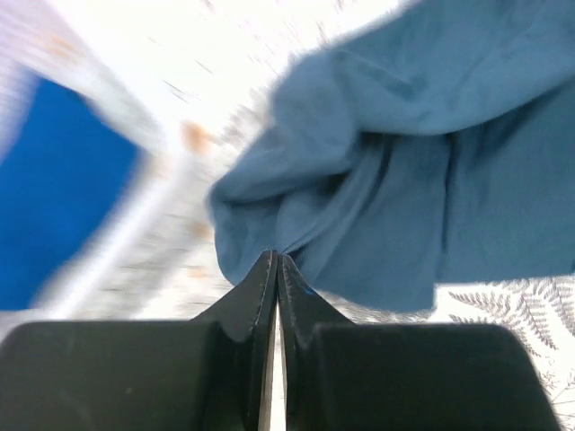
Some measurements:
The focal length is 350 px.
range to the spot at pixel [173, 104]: 35 cm.
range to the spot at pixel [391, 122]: 24 cm.
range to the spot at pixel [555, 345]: 26 cm.
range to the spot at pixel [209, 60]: 34 cm.
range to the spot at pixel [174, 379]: 3 cm.
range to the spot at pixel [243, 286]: 10 cm.
